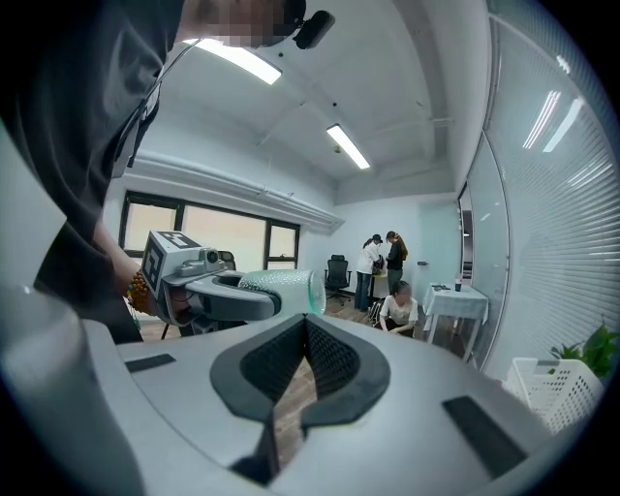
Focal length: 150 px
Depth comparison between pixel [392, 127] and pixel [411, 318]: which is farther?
pixel [392, 127]
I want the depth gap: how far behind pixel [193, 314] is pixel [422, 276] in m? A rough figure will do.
2.5 m
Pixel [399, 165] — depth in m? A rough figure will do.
3.1 m
